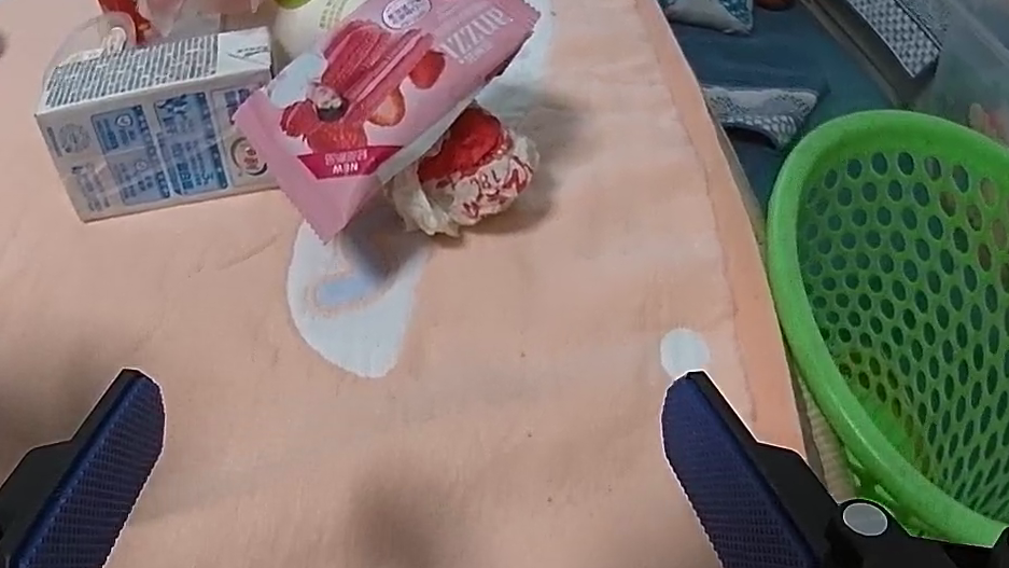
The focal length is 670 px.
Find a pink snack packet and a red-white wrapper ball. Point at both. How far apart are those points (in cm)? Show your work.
Pink snack packet: at (387, 86), depth ≈ 24.4 cm
Red-white wrapper ball: at (472, 172), depth ≈ 25.5 cm
Offset in the image plane ≈ 4.5 cm
Depth offset = 25.5 − 24.4 = 1.1 cm
Straight-line distance = √(offset in the image plane² + depth offset²) = √(4.5² + 1.1²) = 4.6 cm
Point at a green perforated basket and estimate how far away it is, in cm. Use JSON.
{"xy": [954, 321], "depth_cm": 34.3}
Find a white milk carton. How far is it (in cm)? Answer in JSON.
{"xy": [156, 127], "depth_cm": 26.7}
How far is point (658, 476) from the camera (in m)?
0.189
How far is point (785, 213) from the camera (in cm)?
26.4
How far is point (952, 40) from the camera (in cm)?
62.1
